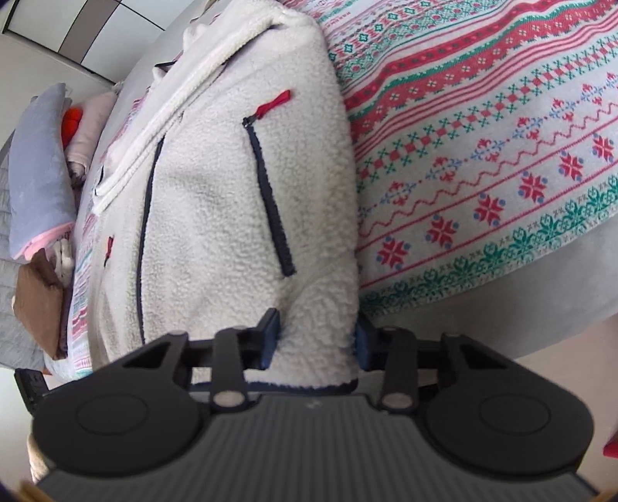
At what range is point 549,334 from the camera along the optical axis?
9.7cm

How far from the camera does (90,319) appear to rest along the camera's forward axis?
1.276 feet

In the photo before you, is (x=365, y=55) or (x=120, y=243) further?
(x=120, y=243)

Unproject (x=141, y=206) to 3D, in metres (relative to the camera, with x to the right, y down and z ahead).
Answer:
(-0.240, -0.062, 0.351)

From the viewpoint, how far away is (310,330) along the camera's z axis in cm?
12.4

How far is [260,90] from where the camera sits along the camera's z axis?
240mm

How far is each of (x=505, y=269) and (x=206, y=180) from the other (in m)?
0.245

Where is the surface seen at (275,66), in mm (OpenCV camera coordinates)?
(-36, -179, 238)

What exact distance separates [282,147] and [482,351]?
0.181m

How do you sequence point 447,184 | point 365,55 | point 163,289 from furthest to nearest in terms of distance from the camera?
point 163,289 > point 365,55 > point 447,184

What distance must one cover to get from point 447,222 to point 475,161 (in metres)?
0.040

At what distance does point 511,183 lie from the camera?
122 mm

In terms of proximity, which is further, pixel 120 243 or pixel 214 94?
pixel 120 243

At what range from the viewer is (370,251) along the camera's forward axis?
161 millimetres

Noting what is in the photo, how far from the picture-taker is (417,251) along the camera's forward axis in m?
0.146

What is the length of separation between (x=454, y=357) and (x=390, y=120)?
15.4cm

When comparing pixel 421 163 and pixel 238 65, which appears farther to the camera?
pixel 238 65

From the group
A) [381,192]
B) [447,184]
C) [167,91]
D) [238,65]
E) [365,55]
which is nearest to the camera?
[447,184]

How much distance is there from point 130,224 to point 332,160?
0.343m

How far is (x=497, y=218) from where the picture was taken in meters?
0.124

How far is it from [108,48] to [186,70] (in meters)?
2.355

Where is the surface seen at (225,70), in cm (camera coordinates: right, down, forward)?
(-11.5, -23.9, 31.5)

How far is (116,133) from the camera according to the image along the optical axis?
77.5 cm
